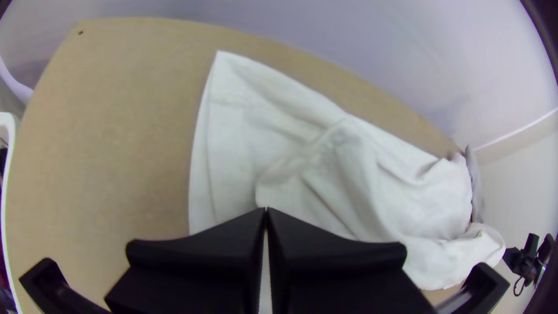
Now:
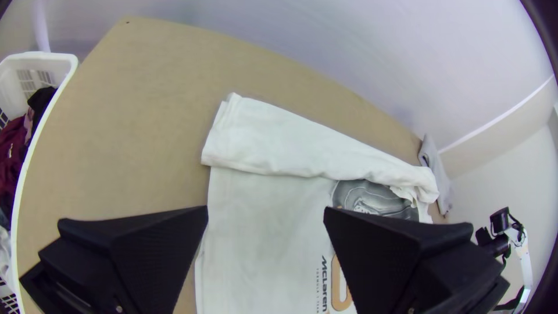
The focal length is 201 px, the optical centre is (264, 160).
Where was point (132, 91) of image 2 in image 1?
[102, 209]
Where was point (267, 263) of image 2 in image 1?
out of view
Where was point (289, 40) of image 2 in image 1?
[346, 37]
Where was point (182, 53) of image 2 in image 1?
[181, 86]
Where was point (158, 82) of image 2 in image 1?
[145, 178]
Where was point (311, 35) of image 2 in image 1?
[377, 32]
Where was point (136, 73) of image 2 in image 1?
[98, 159]
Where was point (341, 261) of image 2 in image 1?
on the gripper
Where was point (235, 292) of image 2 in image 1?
out of view
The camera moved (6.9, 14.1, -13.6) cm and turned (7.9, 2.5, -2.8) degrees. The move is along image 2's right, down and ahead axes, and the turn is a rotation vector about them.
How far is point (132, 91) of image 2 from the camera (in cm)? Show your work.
Same point in image 1: (102, 209)
Lens distortion: too large to triangulate
Depth by eye ≈ 22.9 cm
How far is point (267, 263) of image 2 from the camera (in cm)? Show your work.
Same point in image 1: out of view, so can't triangulate
Depth by eye ≈ 22.6 cm
